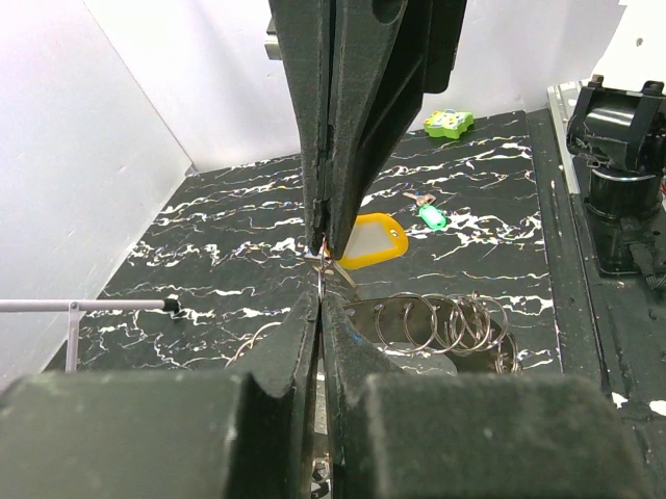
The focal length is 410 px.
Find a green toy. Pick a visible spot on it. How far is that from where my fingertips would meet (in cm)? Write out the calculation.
Where the fingertips would meet: pixel (320, 302), depth ≈ 14.9 cm
Green toy: pixel (450, 124), depth ≈ 65.4 cm
Ahead = object depth - fingertip depth = 65.4 - 14.9 = 50.5 cm
Right of the fingertips ≈ 20.3 cm
Down from the fingertips ≈ -22.6 cm
Distance = sqrt(ahead^2 + right^2 + down^2) = sqrt(50.5^2 + 20.3^2 + (-22.6)^2) = 58.9 cm
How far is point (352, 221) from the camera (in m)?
0.14
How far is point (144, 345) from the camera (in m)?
0.58
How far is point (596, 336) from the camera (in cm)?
37.0
